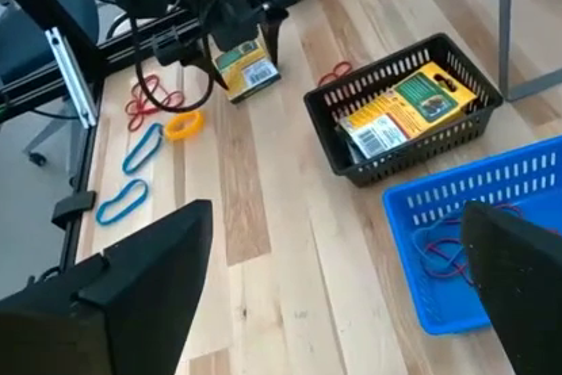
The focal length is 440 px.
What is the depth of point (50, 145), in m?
2.068
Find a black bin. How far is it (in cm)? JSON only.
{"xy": [339, 98], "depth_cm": 45.4}
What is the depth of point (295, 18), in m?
0.630
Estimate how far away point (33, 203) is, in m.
1.849
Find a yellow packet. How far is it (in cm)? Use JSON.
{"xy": [428, 99], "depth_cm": 41.9}
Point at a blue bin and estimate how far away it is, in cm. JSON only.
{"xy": [549, 176], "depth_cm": 34.8}
